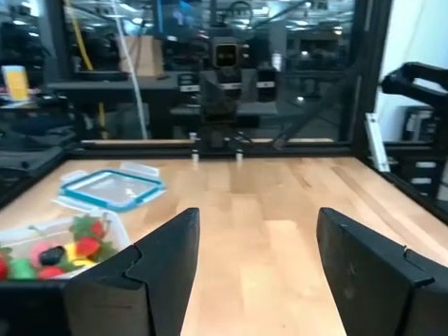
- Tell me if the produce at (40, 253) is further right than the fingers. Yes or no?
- No.
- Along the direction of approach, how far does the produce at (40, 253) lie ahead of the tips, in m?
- 0.18 metres ahead.
